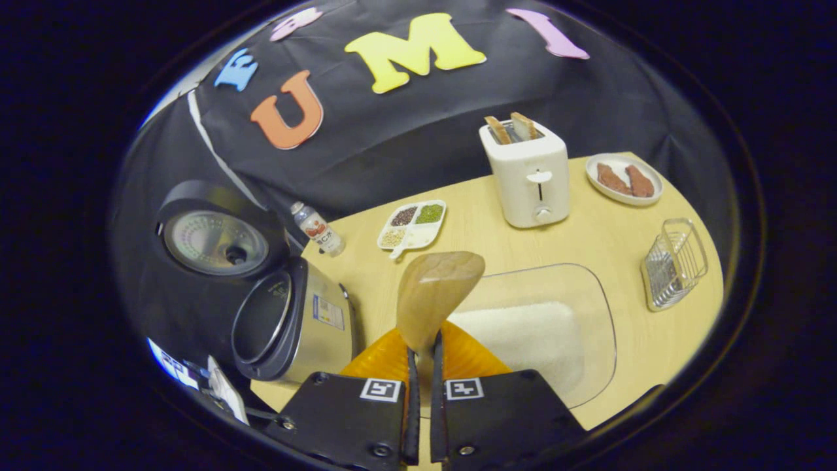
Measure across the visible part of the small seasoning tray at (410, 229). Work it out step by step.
Real span ≈ 18.5 cm
Opposite edges: (377, 242), (445, 212)
Span in pixels = √((445 − 377)² + (242 − 212)²) = 74 px
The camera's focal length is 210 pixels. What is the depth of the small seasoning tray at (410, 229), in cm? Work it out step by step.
Distance from the camera = focal length × real span / span in pixels = 210 × 18.5 / 74 = 52.5 cm
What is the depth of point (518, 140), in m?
0.32
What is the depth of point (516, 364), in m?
0.20
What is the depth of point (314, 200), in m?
0.74
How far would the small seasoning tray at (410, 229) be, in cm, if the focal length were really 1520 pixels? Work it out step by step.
Distance from the camera = focal length × real span / span in pixels = 1520 × 18.5 / 74 = 380.0 cm
